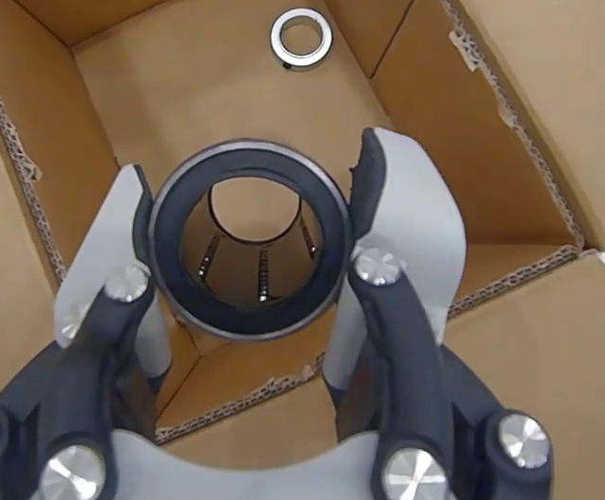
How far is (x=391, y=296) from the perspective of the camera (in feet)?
0.28

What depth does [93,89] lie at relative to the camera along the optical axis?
0.36 meters

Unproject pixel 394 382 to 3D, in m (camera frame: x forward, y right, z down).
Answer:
(0.074, 0.014, 0.020)

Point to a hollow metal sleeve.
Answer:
[261, 271]

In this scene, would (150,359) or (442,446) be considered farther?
(150,359)

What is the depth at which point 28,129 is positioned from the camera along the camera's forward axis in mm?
228

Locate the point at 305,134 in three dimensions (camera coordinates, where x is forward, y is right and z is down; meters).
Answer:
(0.362, 0.000, -0.094)

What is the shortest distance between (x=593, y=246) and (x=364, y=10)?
0.21 m

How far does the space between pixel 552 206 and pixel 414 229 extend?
0.16m

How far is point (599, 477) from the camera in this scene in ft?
0.57

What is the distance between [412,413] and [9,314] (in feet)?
0.64

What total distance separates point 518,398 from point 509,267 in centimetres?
6.1

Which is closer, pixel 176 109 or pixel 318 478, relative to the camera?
pixel 318 478

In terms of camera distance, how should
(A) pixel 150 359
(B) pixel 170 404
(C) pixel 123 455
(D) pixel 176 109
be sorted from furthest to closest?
(D) pixel 176 109 → (B) pixel 170 404 → (A) pixel 150 359 → (C) pixel 123 455

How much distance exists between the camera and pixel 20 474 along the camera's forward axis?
2.69 inches

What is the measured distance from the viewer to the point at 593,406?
0.608 ft

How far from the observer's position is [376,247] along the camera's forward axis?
9.6cm

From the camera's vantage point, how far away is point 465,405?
79 mm
